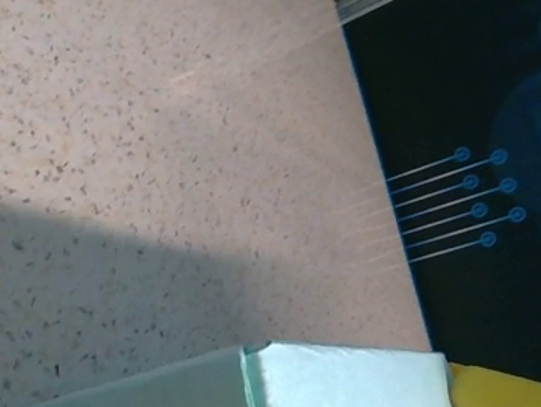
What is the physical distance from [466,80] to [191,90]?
1.696ft

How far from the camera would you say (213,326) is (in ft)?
0.910

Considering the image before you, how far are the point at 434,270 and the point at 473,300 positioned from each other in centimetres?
5.9

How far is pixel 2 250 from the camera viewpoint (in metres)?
0.182

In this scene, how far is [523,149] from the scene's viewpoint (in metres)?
0.714

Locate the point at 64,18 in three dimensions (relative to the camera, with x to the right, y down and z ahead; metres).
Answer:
(-0.087, -0.077, 0.254)

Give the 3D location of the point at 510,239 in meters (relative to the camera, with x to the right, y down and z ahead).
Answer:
(0.283, 0.044, 0.701)

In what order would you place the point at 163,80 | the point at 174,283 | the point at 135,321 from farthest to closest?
the point at 163,80 > the point at 174,283 > the point at 135,321

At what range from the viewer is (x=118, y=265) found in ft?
0.754

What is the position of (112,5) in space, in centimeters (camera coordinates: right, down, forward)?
(-7.7, -9.5, 29.3)

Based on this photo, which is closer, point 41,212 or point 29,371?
point 29,371

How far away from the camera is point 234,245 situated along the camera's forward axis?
12.77 inches

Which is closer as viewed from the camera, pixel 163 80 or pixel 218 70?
pixel 163 80

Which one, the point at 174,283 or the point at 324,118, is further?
the point at 324,118

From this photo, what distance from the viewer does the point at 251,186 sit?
0.369m

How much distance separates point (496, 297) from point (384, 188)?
18.5cm

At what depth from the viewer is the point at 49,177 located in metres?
0.213

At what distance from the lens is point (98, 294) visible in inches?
8.44

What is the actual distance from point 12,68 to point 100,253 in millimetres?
74

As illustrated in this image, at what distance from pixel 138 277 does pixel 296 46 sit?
37.8 cm

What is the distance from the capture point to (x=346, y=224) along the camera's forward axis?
20.78 inches

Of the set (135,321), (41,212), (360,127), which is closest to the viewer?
(41,212)

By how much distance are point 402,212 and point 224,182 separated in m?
0.469
